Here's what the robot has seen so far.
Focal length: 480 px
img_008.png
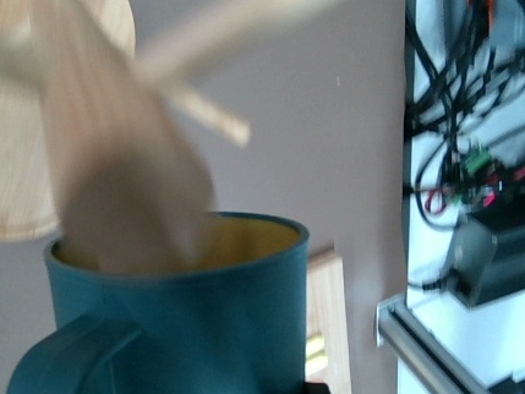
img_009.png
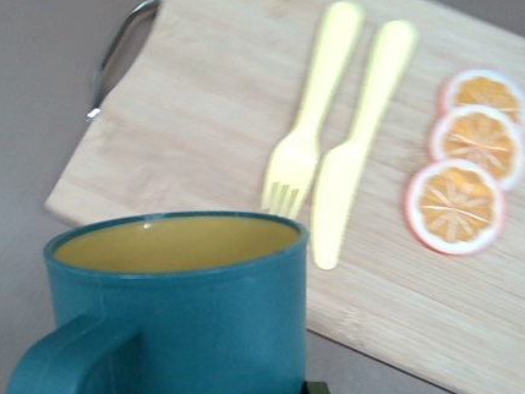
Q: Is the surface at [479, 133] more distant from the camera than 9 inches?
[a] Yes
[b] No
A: [a] Yes
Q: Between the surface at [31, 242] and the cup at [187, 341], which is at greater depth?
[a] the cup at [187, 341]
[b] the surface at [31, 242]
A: [b] the surface at [31, 242]
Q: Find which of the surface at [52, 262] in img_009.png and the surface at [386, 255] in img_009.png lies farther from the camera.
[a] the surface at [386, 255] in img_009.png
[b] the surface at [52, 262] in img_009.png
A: [a] the surface at [386, 255] in img_009.png
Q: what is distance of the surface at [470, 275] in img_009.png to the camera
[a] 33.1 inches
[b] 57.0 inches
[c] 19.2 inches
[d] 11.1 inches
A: [d] 11.1 inches
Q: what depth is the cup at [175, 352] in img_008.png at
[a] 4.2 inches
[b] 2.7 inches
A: [a] 4.2 inches
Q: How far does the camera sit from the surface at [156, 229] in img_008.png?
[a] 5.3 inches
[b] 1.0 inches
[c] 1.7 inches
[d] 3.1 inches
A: [a] 5.3 inches
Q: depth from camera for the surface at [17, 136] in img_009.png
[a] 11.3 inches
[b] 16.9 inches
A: [a] 11.3 inches
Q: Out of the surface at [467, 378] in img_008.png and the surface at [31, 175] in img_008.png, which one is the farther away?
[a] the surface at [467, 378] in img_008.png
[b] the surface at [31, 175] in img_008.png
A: [a] the surface at [467, 378] in img_008.png
